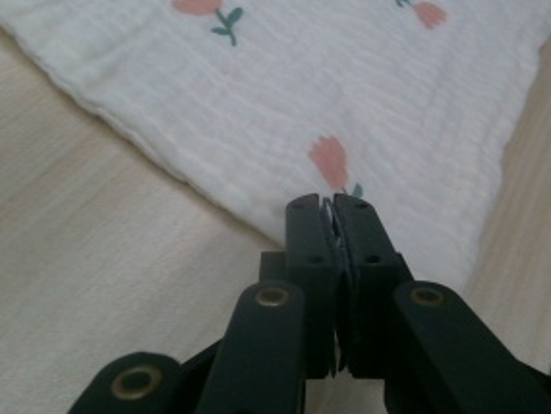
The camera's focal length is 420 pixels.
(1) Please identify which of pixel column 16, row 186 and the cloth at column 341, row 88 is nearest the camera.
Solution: Pixel column 16, row 186
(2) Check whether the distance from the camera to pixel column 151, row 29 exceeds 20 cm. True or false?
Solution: False
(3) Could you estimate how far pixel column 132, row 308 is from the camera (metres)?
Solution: 0.099 m
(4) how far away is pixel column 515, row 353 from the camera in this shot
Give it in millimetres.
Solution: 112 mm
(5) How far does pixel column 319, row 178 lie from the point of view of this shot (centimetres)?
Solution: 12.5 cm
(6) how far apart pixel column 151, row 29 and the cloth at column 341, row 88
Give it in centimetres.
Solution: 6.6 cm
